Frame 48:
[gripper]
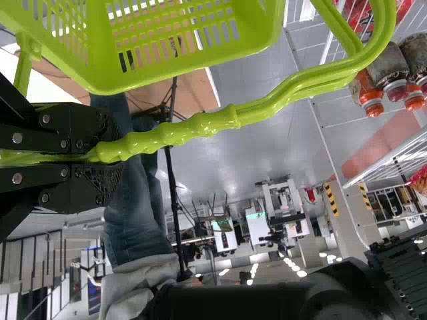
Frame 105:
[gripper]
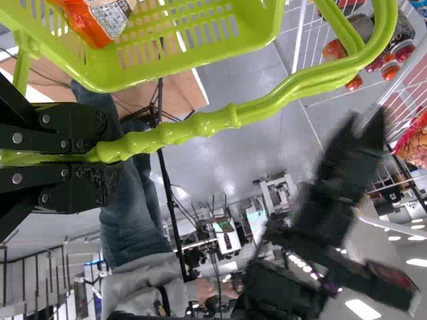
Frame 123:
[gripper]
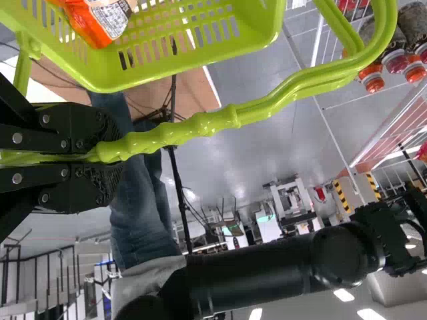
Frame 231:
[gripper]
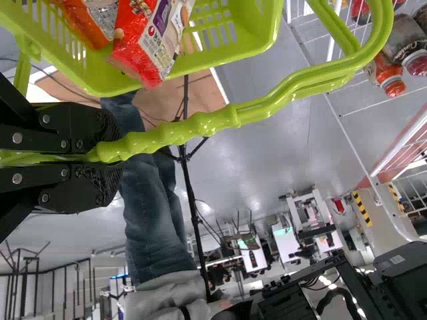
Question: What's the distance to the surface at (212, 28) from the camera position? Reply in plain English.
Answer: Somewhere near 37.3 cm.

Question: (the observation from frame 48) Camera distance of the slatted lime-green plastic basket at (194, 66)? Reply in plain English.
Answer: It's roughly 32.7 cm from the lens.

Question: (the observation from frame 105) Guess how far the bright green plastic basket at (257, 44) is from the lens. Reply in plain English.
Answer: 34.8 cm from the camera.

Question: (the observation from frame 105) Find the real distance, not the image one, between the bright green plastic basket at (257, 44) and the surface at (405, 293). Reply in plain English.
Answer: Around 32.5 cm, point to point.

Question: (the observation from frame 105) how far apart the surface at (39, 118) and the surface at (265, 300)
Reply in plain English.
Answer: Somewhere around 28.9 cm.

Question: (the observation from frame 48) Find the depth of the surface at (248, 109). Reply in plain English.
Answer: The depth is 16.7 cm.

